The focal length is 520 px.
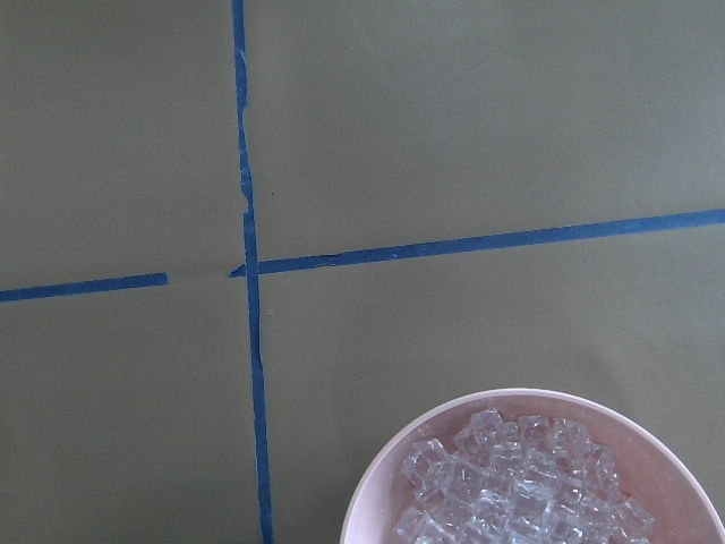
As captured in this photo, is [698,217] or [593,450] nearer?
[593,450]

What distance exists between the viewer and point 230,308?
1.365 ft

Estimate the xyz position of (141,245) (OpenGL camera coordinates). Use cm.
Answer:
(-18.5, 2.1, -43.4)

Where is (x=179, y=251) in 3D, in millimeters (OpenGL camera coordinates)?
(-150, 16, -428)

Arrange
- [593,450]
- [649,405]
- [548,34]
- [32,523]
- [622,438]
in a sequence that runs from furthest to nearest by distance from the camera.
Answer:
[32,523] > [548,34] > [649,405] > [593,450] > [622,438]

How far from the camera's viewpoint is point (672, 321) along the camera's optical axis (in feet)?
1.19

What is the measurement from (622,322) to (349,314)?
19.5 cm

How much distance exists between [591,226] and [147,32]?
1.307ft

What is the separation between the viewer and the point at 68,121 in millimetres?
457

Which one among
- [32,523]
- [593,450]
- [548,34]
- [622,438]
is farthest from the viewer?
[32,523]

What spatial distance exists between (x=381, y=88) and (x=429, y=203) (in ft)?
0.33

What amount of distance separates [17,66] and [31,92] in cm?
3.1

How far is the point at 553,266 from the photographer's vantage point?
1.243ft

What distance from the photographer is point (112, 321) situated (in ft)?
1.42

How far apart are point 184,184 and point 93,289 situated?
0.384ft

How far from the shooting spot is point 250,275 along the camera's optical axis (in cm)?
41.6

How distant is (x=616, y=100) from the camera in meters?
0.38

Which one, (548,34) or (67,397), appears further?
(67,397)

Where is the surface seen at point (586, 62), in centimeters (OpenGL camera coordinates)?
(16.5, 15.4, -38.8)

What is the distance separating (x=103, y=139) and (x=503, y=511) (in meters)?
0.42

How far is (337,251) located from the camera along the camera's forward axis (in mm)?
406

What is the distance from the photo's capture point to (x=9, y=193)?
0.46 meters
